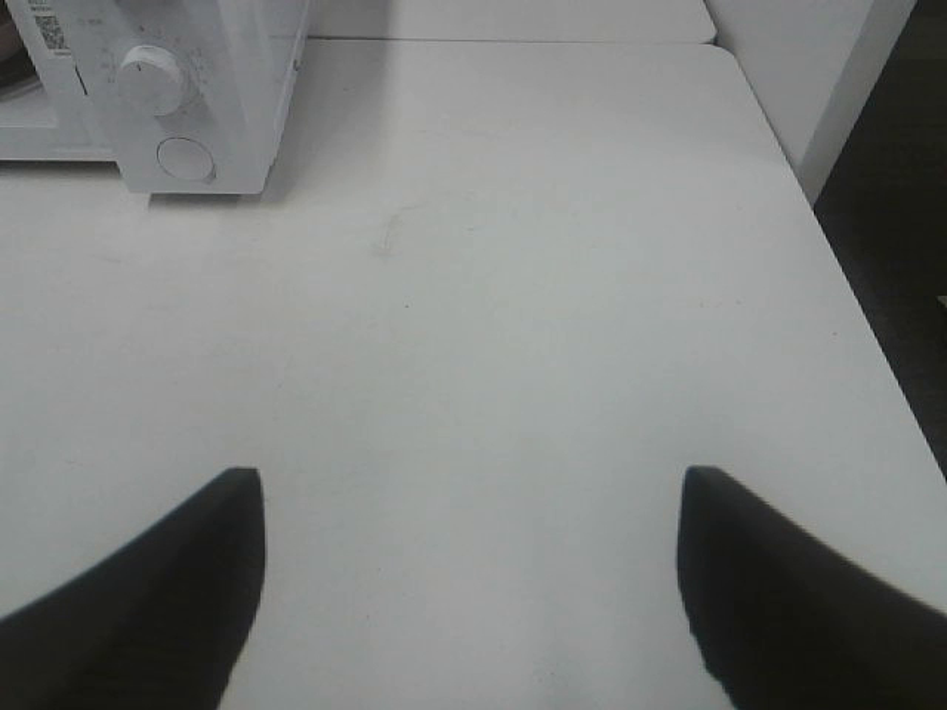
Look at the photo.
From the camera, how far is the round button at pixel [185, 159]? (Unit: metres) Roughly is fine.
Roughly 0.49 metres.
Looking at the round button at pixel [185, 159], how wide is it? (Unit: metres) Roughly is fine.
It's about 0.03 metres across.
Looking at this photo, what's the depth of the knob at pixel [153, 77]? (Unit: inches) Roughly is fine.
17 inches or so.
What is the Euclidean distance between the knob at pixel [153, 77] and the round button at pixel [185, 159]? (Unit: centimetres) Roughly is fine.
Looks like 7 centimetres.
